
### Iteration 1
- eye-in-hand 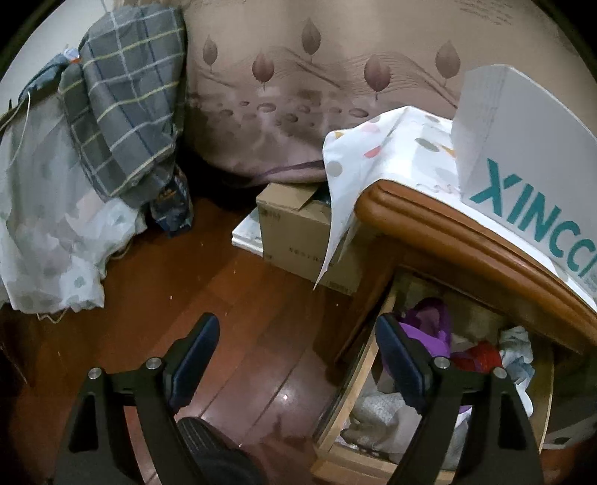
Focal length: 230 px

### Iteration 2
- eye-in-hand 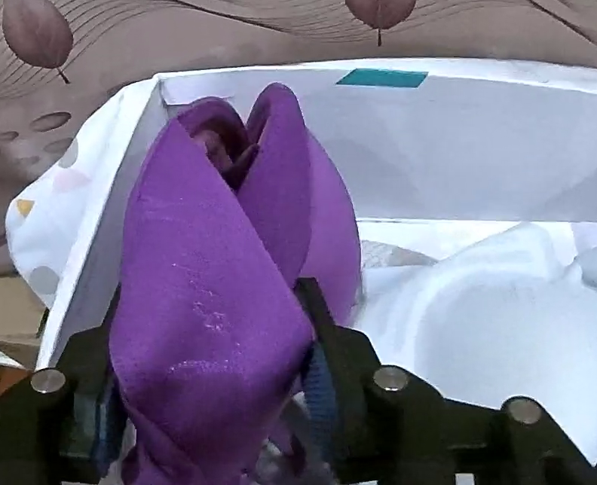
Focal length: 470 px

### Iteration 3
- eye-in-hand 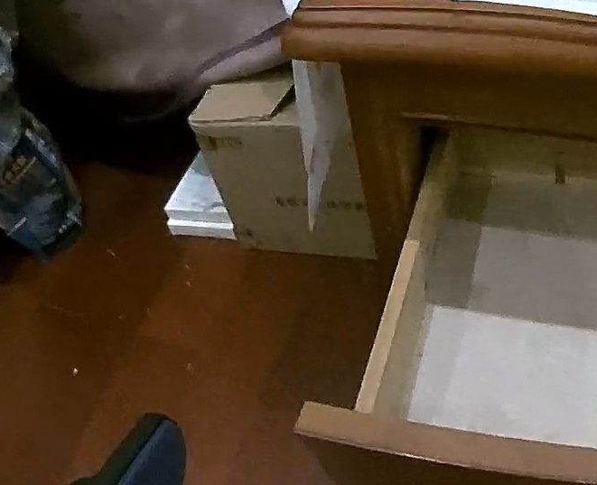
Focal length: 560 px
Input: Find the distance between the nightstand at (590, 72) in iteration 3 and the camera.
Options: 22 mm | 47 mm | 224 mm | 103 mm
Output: 224 mm
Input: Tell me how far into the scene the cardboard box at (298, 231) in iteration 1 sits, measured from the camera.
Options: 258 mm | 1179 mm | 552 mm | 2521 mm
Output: 552 mm
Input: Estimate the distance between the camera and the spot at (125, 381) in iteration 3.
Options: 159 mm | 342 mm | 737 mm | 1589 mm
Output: 737 mm
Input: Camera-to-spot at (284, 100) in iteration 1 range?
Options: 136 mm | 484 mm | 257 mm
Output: 484 mm
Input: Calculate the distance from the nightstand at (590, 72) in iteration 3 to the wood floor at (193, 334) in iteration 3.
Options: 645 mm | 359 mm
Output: 645 mm
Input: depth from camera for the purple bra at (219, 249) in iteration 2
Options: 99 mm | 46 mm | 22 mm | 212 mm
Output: 99 mm
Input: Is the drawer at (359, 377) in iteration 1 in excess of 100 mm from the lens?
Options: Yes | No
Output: Yes
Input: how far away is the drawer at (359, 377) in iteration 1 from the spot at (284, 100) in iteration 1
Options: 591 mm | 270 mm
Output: 591 mm
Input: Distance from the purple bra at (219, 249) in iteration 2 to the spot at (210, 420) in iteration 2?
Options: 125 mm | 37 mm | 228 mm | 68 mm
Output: 37 mm
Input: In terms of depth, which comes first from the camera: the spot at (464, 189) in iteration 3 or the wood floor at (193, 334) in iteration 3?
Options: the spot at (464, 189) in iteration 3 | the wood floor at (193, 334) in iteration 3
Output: the spot at (464, 189) in iteration 3
